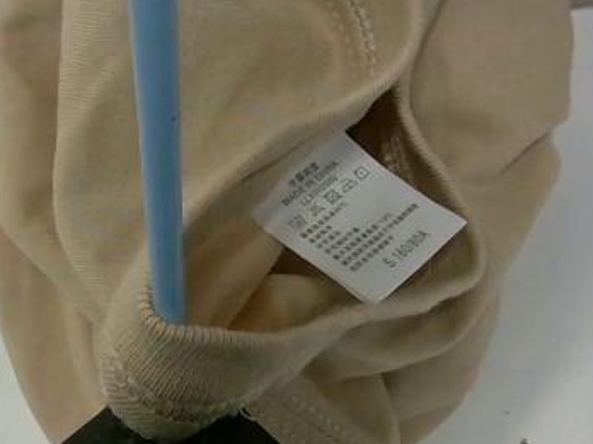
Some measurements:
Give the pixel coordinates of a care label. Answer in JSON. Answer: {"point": [358, 218]}
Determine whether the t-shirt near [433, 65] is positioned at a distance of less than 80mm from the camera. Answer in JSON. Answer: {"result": false}
